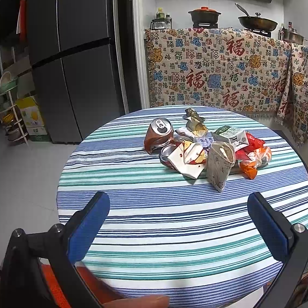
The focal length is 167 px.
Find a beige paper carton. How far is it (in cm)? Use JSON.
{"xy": [219, 166], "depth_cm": 29.3}
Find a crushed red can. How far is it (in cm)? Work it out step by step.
Pixel: (158, 134)
Edges: (143, 142), (171, 125)
Apparent span = √((171 - 143)² + (142 - 125)²) = 33 px
Real span ≈ 8.2 cm
Depth = focal length × real span / apparent span = 167 × 8.2 / 33 = 41.5 cm
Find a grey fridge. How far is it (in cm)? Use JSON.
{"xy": [72, 50], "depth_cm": 81.2}
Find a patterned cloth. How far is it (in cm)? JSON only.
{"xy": [221, 69], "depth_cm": 91.5}
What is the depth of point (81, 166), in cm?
36.9
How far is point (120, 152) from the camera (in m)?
0.42
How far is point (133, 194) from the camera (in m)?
0.31
